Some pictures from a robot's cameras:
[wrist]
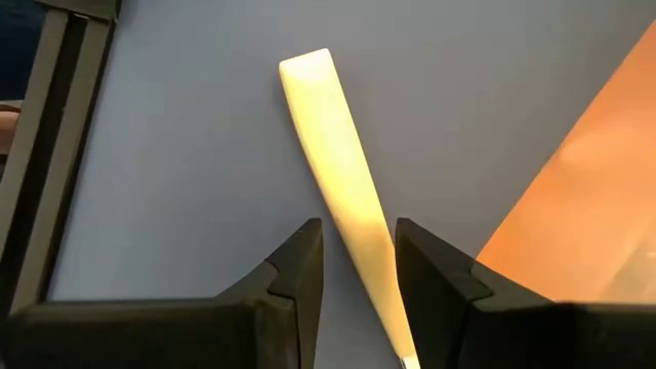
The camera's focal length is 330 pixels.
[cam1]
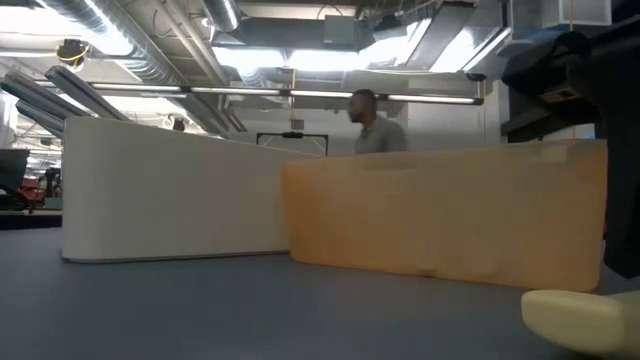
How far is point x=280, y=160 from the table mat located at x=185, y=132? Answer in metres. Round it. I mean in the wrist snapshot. I'd say 0.03 m.
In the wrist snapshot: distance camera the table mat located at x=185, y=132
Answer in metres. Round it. Maybe 0.12 m.
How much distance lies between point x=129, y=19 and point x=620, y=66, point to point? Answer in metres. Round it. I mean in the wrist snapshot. Somewhere around 0.20 m.
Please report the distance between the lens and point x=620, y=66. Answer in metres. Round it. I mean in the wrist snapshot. 0.14 m from the camera.
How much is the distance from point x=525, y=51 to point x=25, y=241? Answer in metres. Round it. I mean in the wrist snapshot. Estimated: 0.20 m.
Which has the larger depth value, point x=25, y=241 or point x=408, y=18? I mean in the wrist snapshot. The more distant is point x=408, y=18.
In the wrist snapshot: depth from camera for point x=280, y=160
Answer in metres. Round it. Roughly 0.12 m.
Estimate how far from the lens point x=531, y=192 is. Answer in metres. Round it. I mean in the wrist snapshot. Maybe 0.13 m.
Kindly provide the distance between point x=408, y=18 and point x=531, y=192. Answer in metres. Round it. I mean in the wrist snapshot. Roughly 0.08 m.
